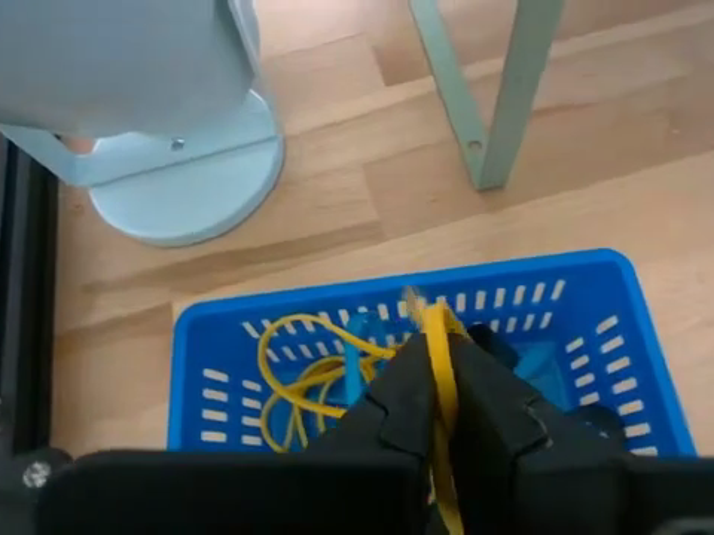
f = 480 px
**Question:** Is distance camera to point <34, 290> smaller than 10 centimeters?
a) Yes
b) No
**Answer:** b

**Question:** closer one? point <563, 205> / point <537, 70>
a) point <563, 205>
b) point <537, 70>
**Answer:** b

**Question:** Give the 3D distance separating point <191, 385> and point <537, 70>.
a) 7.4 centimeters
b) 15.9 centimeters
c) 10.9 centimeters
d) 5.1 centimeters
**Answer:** b

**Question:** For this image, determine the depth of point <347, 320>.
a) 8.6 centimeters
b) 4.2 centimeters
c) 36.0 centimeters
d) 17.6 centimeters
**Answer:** d

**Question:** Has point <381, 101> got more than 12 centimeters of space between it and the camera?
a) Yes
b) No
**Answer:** a

